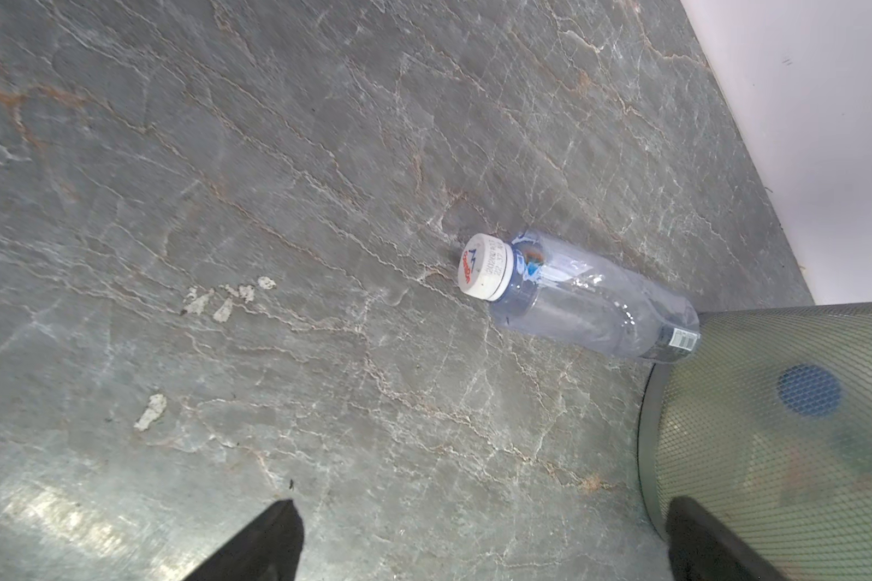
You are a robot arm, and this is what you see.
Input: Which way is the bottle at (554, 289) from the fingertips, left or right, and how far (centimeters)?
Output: right 4.4
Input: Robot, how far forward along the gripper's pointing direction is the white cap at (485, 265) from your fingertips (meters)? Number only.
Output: 0.118
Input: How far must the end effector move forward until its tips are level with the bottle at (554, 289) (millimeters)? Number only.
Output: 120
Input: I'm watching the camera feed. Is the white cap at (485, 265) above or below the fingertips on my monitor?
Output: above
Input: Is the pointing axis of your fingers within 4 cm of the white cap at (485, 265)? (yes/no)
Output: yes
